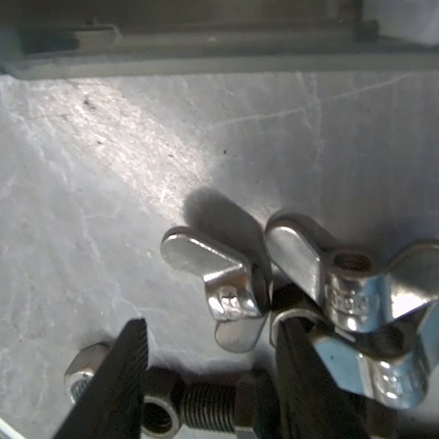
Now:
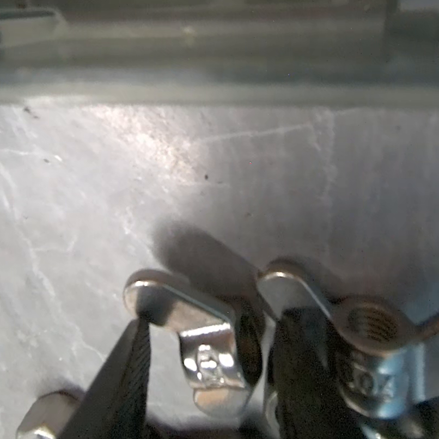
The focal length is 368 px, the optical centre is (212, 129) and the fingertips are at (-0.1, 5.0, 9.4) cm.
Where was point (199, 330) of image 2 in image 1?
[220, 272]
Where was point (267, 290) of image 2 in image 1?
[271, 242]
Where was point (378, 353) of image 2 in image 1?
[355, 280]
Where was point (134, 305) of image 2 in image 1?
[167, 256]
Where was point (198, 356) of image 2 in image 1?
[220, 294]
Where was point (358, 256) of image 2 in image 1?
[343, 212]
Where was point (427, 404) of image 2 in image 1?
[397, 328]
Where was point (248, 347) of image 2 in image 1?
[259, 286]
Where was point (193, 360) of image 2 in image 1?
[216, 299]
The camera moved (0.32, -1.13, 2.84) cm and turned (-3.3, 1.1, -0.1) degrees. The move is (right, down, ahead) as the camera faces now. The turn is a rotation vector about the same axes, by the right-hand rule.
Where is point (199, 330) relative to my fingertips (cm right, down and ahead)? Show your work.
Same point in image 1: (220, 272)
Lens distortion: small
Without the rotation = (220, 272) rotated by (3.3, -1.1, 0.1) degrees = (213, 248)
Shift in y = 248 - 330 = -82 px
Pixels from centre = 248 - 129 = 119 px
Depth = (focal length * move down - pixels from centre * move ahead) / shift = (368 * (-1.13) - 119 * 2.84) / (-82) = (-415.84 - 337.96) / (-82) = -753.8 / (-82) = 9.2 cm
Right of the camera: about -0.3 cm
Down from the camera: about 4.7 cm
From the fingertips = (right, down, depth) - fingertips = (-0.3, 4.7, 9.2) - (-0.1, 5.0, 9.4) = (-0.2, -0.3, -0.2) cm
Is that point where the fingertips would close? yes
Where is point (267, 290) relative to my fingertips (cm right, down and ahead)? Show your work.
Same point in image 1: (271, 242)
Lens distortion: small
Without the rotation = (271, 242) rotated by (3.3, -1.1, 0.1) degrees = (263, 219)
Shift in y = 219 - 290 = -71 px
Pixels from centre = 219 - 129 = 90 px
Depth = (focal length * move down - pixels from centre * move ahead) / shift = (368 * (-1.13) - 90 * 2.84) / (-71) = (-415.84 - 255.6) / (-71) = -671.44 / (-71) = 9.5 cm
Right of the camera: about 1.4 cm
Down from the camera: about 3.9 cm
From the fingertips = (right, down, depth) - fingertips = (1.4, 3.9, 9.5) - (-0.1, 5.0, 9.4) = (1.5, -1.1, 0.1) cm
Is that point where the fingertips would close? maybe
